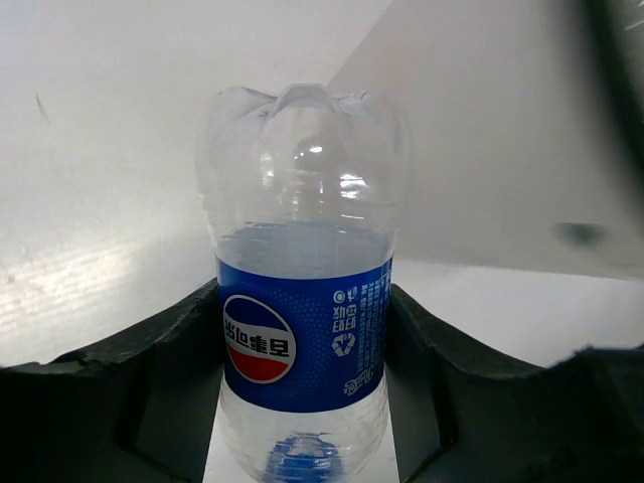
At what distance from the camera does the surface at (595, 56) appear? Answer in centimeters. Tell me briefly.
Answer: The distance from the camera to the surface at (595, 56) is 8.8 centimetres.
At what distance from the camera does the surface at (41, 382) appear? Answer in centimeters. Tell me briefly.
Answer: The distance from the camera to the surface at (41, 382) is 4.6 centimetres.
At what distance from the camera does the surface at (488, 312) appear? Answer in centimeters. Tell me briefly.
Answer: The distance from the camera to the surface at (488, 312) is 38.5 centimetres.
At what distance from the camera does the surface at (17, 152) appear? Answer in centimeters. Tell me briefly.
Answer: The distance from the camera to the surface at (17, 152) is 24.2 centimetres.
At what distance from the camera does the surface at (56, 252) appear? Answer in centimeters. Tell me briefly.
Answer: The distance from the camera to the surface at (56, 252) is 24.8 centimetres.
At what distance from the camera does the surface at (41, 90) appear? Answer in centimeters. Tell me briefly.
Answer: The distance from the camera to the surface at (41, 90) is 24.8 centimetres.
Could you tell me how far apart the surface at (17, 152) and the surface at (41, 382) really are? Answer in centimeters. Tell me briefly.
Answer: The distance of the surface at (17, 152) from the surface at (41, 382) is about 26.1 centimetres.
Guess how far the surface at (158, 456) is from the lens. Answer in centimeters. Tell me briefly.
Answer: Looking through the camera, the surface at (158, 456) is about 8.0 centimetres away.
